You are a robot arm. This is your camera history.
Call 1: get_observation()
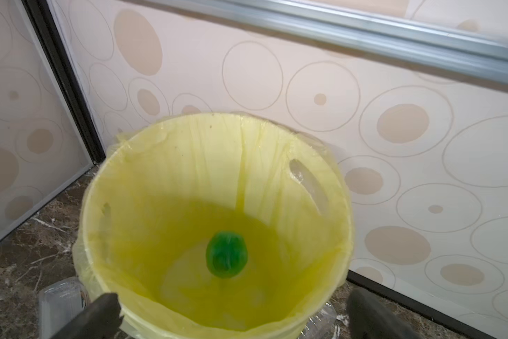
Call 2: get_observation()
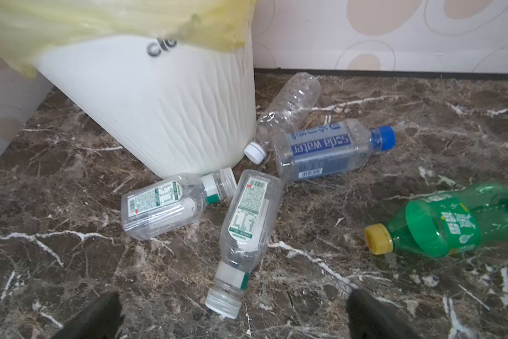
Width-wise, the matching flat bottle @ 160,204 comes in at 6.7 cm.
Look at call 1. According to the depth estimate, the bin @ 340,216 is 24.5 cm from the camera.
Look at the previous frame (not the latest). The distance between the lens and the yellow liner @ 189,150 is 35.8 cm.
